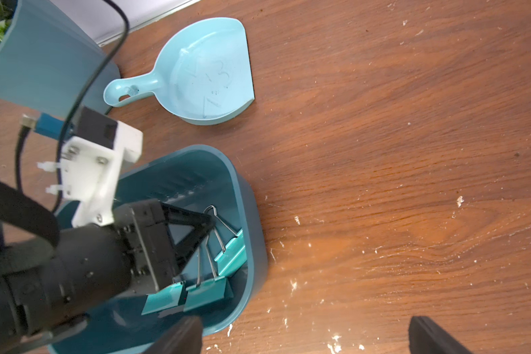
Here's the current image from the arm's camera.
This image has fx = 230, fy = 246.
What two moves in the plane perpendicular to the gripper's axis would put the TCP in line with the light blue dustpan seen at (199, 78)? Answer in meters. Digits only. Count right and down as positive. [-0.137, -0.091]
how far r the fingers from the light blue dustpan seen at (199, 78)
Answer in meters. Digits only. 0.343
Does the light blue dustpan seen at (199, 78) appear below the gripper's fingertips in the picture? no
